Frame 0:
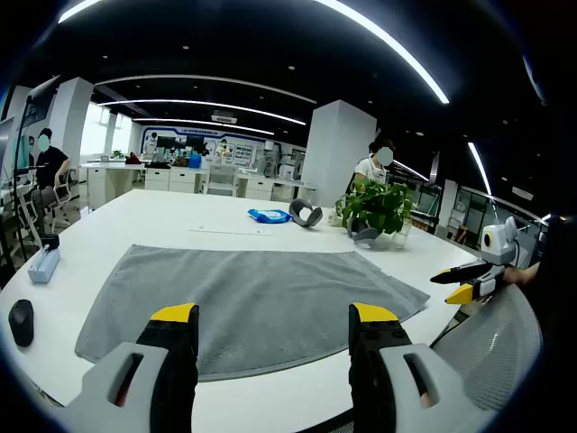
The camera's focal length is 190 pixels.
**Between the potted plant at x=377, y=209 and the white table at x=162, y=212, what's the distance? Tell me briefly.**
0.894 m

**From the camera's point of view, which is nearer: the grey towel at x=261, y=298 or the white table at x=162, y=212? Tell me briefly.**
Going with the grey towel.

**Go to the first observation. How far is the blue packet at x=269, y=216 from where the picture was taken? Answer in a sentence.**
That's 0.816 m.

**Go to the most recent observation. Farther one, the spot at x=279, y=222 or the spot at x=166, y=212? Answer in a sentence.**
The spot at x=279, y=222 is the farther one.

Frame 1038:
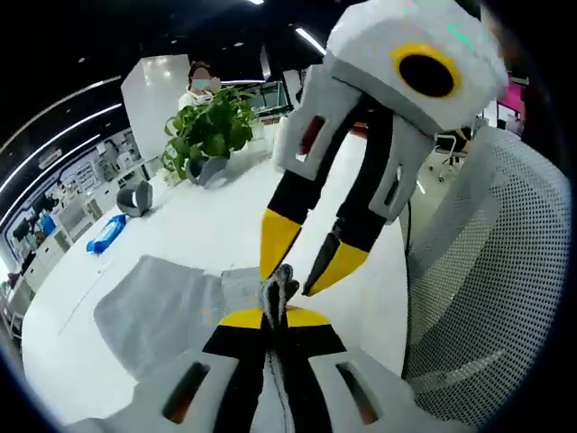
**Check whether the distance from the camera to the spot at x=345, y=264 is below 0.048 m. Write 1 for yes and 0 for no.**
0

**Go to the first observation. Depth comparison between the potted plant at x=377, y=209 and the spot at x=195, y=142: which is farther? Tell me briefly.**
The spot at x=195, y=142, by depth.

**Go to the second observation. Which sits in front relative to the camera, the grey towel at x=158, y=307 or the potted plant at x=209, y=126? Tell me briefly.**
The grey towel, I think.

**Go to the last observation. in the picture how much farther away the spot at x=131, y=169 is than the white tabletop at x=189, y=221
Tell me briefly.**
By about 1.764 m.

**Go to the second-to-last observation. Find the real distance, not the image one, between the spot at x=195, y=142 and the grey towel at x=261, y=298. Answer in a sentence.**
The distance is about 6.276 m.

